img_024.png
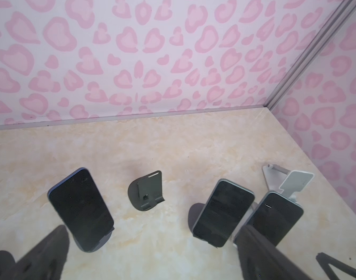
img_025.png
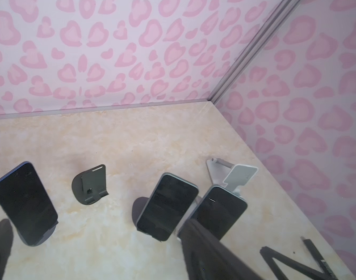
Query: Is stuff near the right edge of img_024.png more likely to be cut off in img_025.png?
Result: No.
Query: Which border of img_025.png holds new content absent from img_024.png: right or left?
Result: Right.
